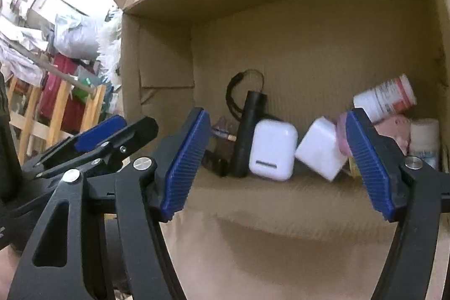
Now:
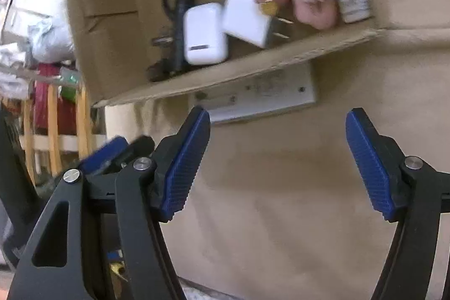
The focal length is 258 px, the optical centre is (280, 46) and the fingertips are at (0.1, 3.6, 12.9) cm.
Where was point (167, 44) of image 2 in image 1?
[226, 140]
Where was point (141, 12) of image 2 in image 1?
[197, 89]
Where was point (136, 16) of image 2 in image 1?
[192, 92]
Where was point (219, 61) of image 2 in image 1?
[281, 179]
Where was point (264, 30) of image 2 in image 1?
[337, 169]
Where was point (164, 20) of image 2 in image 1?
[224, 112]
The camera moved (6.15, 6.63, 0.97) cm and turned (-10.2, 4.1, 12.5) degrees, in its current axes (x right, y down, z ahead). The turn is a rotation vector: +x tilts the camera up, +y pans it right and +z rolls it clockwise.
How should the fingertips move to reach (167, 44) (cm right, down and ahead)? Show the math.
Same point in image 1: (226, 140)
Lens distortion: too large to triangulate
Depth by eye ≈ 25.8 cm
Right of the camera ≈ -12.0 cm
Down from the camera ≈ -0.2 cm
Offset = (right, down, depth) - fingertips = (-12.0, -0.2, 25.8) - (0.1, 3.6, 12.9) = (-12.1, -3.8, 12.9) cm
Would closing now pinch that exact spot? no
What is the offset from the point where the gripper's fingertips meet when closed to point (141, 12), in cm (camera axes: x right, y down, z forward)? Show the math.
Same point in image 1: (197, 89)
Lens distortion: too large to triangulate
Depth by eye ≈ 29.6 cm
Right of the camera ≈ -17.8 cm
Down from the camera ≈ -4.4 cm
Offset = (right, down, depth) - fingertips = (-17.8, -4.4, 29.6) - (0.1, 3.6, 12.9) = (-17.9, -8.0, 16.7) cm
Would closing now pinch that exact spot? no
